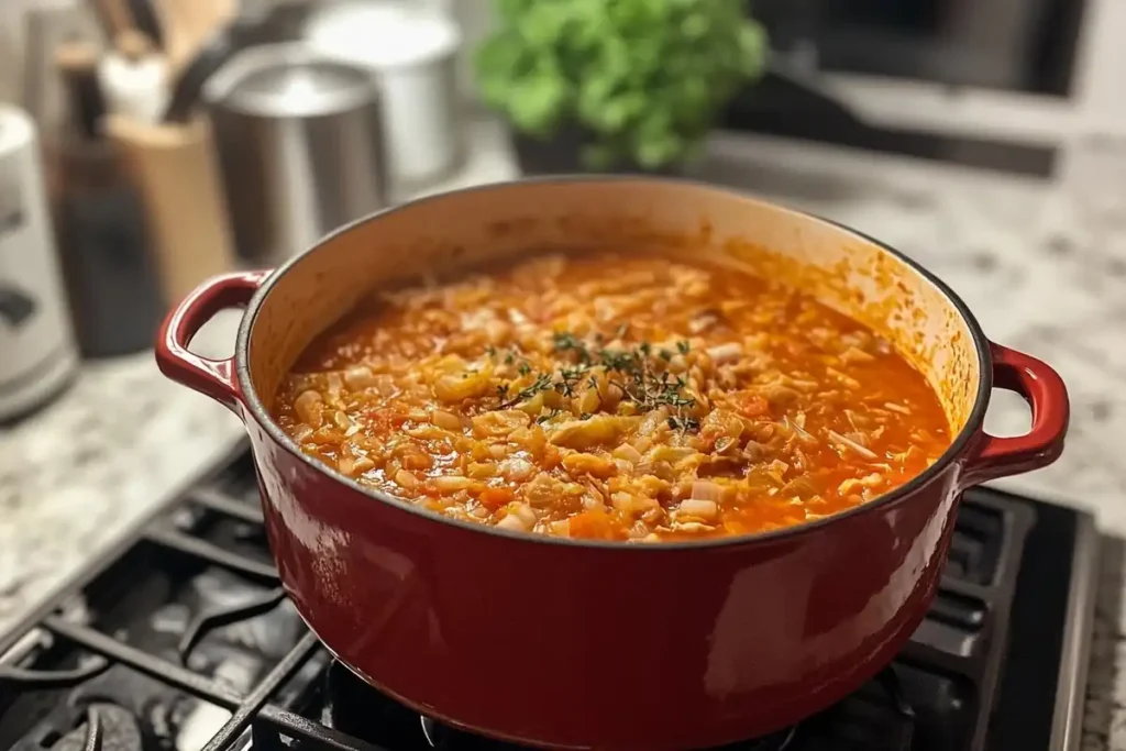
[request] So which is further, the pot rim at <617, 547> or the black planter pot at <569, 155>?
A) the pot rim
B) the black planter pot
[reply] B
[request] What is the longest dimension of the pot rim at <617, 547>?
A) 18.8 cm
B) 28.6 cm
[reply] B
